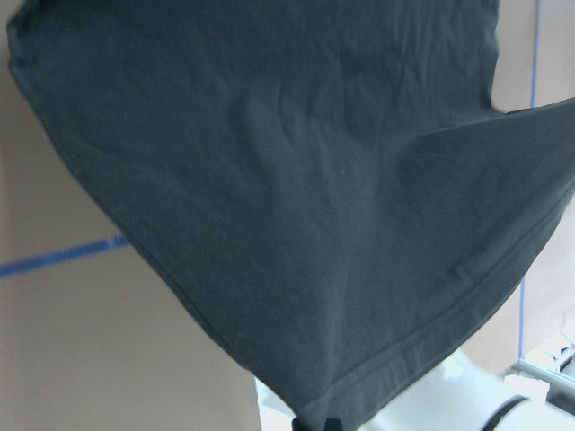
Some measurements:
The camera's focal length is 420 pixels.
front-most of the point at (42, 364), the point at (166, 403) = point at (42, 364)
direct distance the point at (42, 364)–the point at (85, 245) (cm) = 10.6
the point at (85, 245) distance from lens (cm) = 34.4
